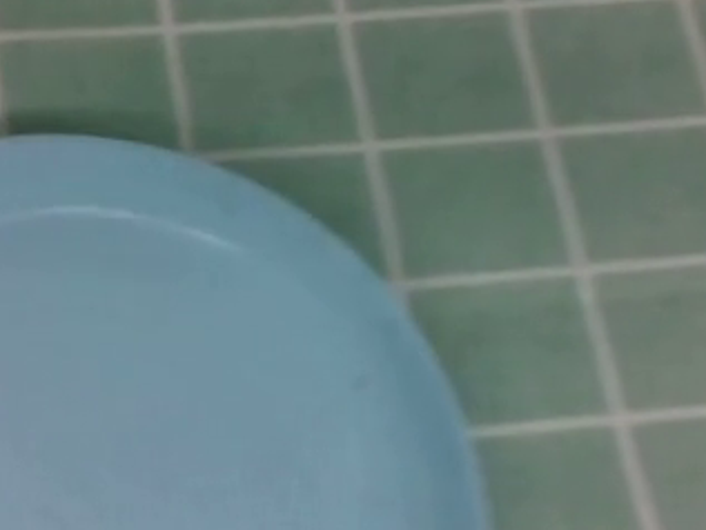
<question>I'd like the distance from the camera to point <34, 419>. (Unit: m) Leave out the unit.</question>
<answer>0.327</answer>
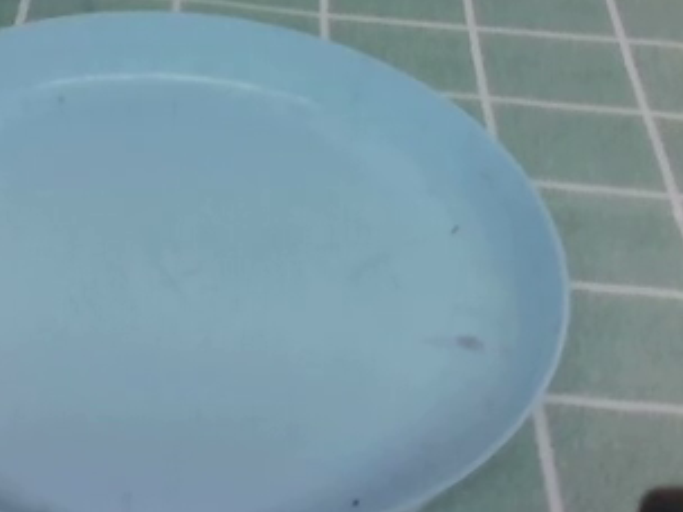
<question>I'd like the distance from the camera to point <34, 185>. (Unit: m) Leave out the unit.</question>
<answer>0.355</answer>
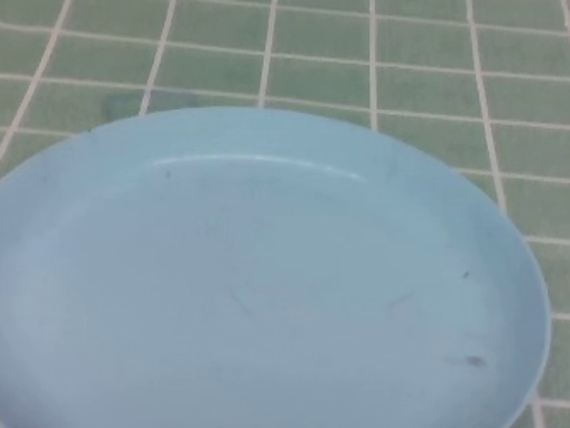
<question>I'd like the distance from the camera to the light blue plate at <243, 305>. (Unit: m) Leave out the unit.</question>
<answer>0.341</answer>
